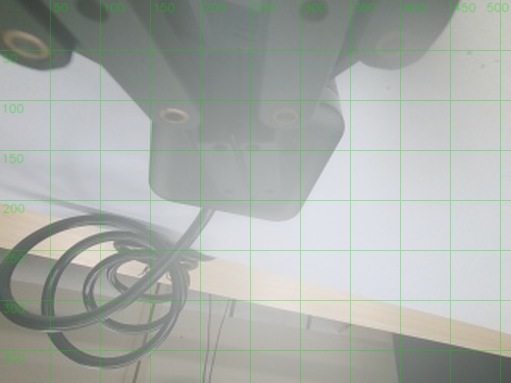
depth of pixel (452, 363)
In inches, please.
37.9 in.
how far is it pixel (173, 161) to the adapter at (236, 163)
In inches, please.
1.7 in.
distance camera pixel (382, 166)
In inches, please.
7.7 in.
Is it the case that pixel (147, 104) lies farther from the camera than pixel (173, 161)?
No.
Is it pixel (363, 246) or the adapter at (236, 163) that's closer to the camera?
The adapter at (236, 163).
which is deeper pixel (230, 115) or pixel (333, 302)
Pixel (333, 302).
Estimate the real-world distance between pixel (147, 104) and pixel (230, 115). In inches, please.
0.7 in.
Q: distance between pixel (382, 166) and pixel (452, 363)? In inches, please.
41.5 in.
